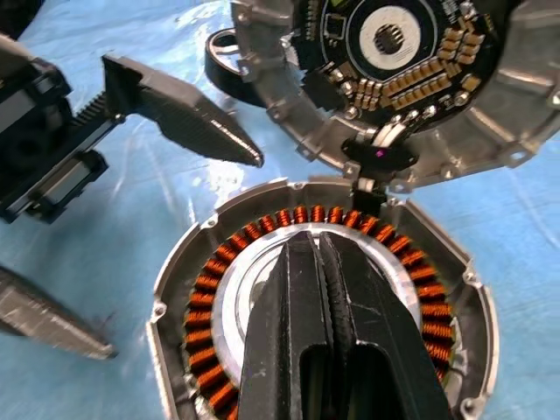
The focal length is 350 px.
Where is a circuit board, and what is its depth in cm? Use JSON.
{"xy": [394, 57], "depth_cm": 9.3}
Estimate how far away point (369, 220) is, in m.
0.12
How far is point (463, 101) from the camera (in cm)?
9.0
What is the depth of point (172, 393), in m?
0.09
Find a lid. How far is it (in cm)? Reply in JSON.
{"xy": [450, 96], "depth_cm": 9.3}
